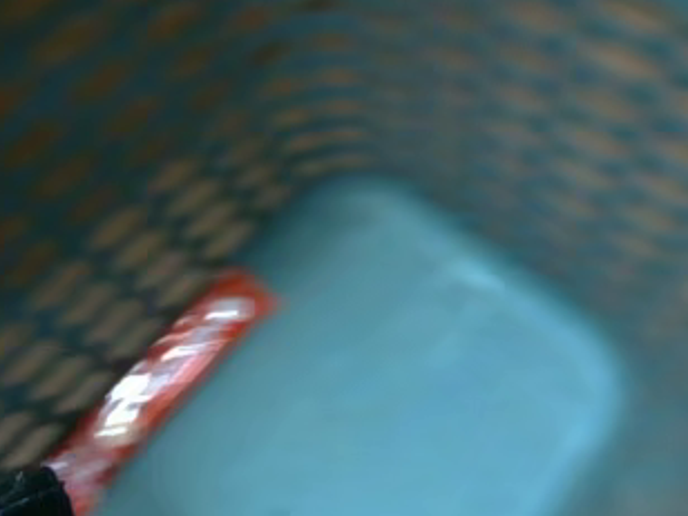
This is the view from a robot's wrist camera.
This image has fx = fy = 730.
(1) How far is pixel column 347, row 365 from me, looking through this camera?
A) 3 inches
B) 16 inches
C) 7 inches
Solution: B
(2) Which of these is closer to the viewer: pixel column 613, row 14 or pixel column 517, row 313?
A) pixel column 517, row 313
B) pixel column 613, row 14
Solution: B
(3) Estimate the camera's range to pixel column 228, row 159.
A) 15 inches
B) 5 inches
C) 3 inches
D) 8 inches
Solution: A
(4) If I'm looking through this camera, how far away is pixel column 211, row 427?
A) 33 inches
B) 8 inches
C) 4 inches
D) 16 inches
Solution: D
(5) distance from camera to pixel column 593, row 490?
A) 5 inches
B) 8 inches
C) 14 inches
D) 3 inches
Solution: C
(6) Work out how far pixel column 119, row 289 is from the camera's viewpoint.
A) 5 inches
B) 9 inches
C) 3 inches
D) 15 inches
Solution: D
